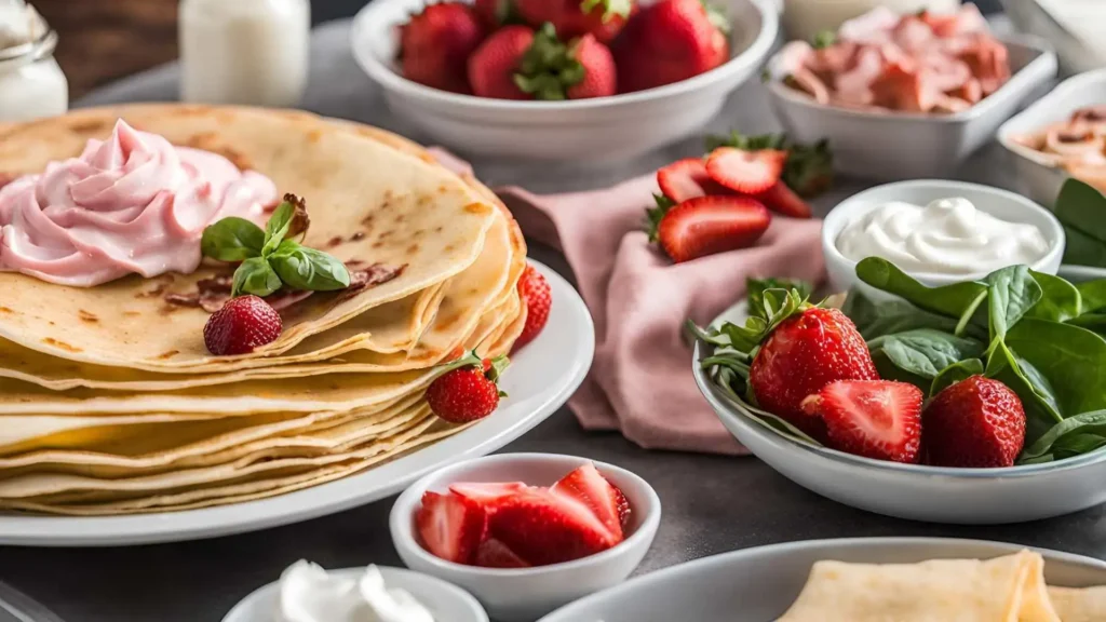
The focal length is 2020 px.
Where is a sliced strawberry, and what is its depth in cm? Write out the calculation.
Location: (549, 528)
Edge pixels: (490, 518), (617, 540)
Span in the image = √((617 − 490)² + (540 − 518)²) = 129 px
Physical span ≈ 5.3 cm
Distance from the camera = focal length × physical span / span in the image = 2020 × 5.3 / 129 = 83.0 cm
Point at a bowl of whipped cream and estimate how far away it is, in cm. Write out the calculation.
Location: (939, 232)
Edge pixels: (822, 232), (1063, 230)
Span in the image = √((1063 − 822)² + (232 − 230)²) = 241 px
Physical span ≈ 12.6 cm
Distance from the camera = focal length × physical span / span in the image = 2020 × 12.6 / 241 = 105.6 cm
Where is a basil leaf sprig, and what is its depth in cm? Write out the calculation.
Location: (273, 254)
Edge pixels: (203, 234), (349, 273)
Span in the image = √((349 − 203)² + (273 − 234)²) = 151 px
Physical span ≈ 7.0 cm
Distance from the camera = focal length × physical span / span in the image = 2020 × 7.0 / 151 = 93.6 cm
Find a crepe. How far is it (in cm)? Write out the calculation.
Location: (927, 591)
Edge pixels: (798, 595), (1044, 589)
Span in the image = √((1044 − 798)² + (595 − 589)²) = 246 px
Physical span ≈ 9.7 cm
Distance from the camera = focal length × physical span / span in the image = 2020 × 9.7 / 246 = 79.7 cm
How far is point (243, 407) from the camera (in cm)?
88.4
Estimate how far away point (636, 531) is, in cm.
84.5
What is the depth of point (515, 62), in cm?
125.1
